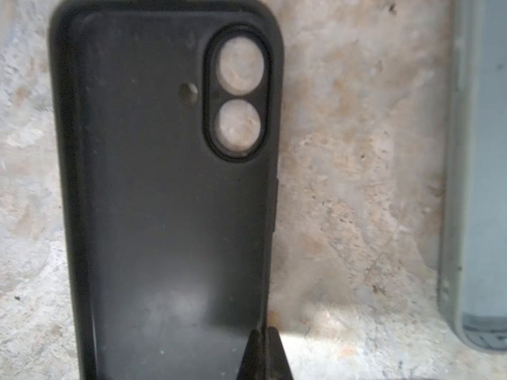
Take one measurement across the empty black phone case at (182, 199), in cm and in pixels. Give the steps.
True span ≈ 8.6 cm
Edge pixels: (63, 205), (276, 195)
Span in the image = √((276 - 63)² + (205 - 195)²) = 213 px
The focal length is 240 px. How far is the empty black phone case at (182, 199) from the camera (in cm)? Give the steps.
Distance = focal length · true span / span in the image = 240 · 8.6 / 213 = 9.7 cm
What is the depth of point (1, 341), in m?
0.128
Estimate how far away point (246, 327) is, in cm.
10.4
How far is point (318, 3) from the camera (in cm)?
7.7
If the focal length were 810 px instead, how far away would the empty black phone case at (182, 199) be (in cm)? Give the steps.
Distance = focal length · true span / span in the image = 810 · 8.6 / 213 = 32.7 cm
